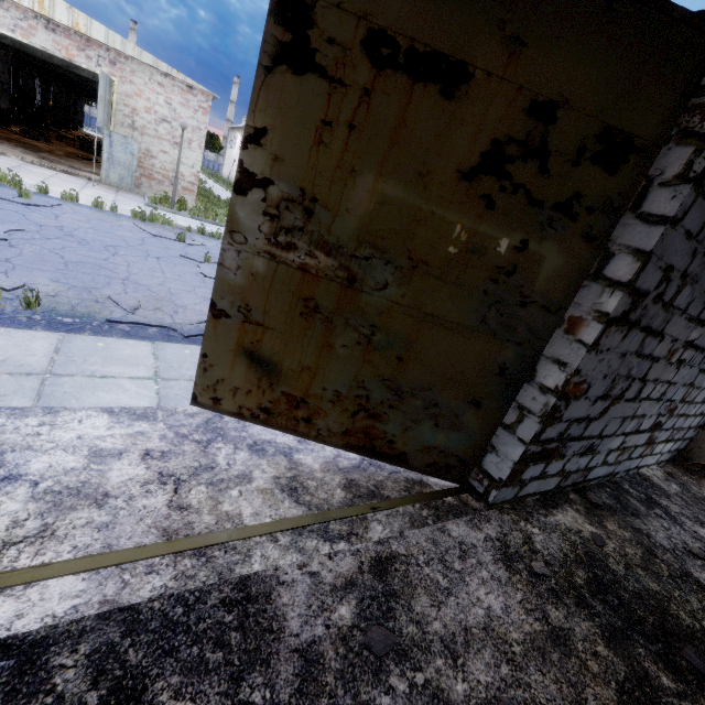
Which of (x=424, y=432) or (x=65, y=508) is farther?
(x=424, y=432)

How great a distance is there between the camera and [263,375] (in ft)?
10.4

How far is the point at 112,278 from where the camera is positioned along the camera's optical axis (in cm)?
643

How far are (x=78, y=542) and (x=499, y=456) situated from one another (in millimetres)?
3176

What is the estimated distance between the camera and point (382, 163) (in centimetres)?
253

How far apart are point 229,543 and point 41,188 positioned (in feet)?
42.1

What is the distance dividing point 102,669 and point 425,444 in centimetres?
263

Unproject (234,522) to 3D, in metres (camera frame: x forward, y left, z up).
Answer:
(2.39, 0.80, -1.15)

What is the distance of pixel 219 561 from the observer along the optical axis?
2.11 meters

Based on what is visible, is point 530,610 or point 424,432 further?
point 424,432

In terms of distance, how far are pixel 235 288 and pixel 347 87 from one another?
5.37ft

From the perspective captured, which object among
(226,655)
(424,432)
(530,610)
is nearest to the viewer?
(226,655)

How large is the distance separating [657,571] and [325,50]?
5.27 m

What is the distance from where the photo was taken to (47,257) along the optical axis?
6.31m

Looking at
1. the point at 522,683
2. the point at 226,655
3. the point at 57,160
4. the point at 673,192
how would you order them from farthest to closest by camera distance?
the point at 57,160, the point at 673,192, the point at 522,683, the point at 226,655

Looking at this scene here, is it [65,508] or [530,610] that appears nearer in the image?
[65,508]

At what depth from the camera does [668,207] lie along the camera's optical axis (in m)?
2.40

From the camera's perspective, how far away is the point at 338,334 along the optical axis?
300cm

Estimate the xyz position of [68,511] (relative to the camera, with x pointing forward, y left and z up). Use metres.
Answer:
(2.16, 1.74, -0.98)

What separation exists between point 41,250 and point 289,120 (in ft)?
21.8

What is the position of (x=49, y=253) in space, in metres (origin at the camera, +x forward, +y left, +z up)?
(6.46, 5.56, 1.81)

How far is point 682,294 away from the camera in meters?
3.06

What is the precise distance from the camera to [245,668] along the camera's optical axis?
5.52 feet
